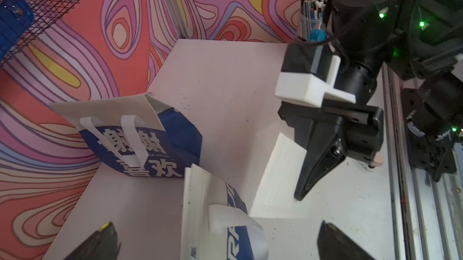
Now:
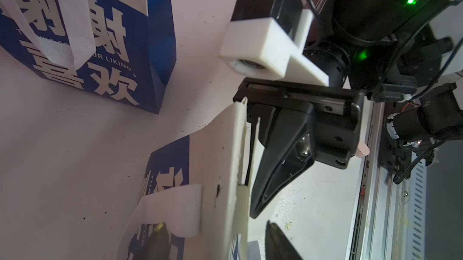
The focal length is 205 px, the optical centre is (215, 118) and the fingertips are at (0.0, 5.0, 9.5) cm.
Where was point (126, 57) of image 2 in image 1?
[164, 152]
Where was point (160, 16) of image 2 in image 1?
[176, 122]
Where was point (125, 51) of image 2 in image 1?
[163, 149]
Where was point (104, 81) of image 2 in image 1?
[159, 168]
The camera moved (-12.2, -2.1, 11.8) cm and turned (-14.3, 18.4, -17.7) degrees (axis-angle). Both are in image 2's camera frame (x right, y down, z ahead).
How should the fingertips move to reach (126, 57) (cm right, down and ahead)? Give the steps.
Match in image 1: (164, 152)
Lens distortion: small
With the camera's turn undone = (164, 152) rotated by (14.3, -18.4, 17.7) degrees = (85, 71)
Shift in x = 85 - 126 = -41 px
Pixels from centre = 85 - 215 = -130 px
Depth = (focal length * move right - pixels from centre * move ahead) / shift = (205 * (-12.2) - (-130) * 11.8) / (-41) = (-2501 - (-1534)) / (-41) = -967 / (-41) = 23.6 cm
Right of the camera ~ -10.3 cm
Down from the camera ~ -6.6 cm
Offset = (right, down, depth) - fingertips = (-10.3, -6.6, 23.6) - (0.0, 5.0, 9.5) = (-10.3, -11.6, 14.1) cm
Between the fingers? no
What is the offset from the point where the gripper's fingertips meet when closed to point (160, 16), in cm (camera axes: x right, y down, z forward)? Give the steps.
Match in image 1: (176, 122)
Lens distortion: small
With the camera's turn undone = (176, 122) rotated by (14.3, -18.4, 17.7) degrees = (108, 42)
Shift in x = 108 - 160 = -52 px
Pixels from centre = 108 - 215 = -107 px
Depth = (focal length * move right - pixels from centre * move ahead) / shift = (205 * (-12.2) - (-107) * 11.8) / (-52) = (-2501 - (-1262.6)) / (-52) = -1238.4 / (-52) = 23.8 cm
Right of the camera ~ -6.4 cm
Down from the camera ~ -11.1 cm
Offset = (right, down, depth) - fingertips = (-6.4, -11.1, 23.8) - (0.0, 5.0, 9.5) = (-6.4, -16.1, 14.3) cm
Between the fingers? no
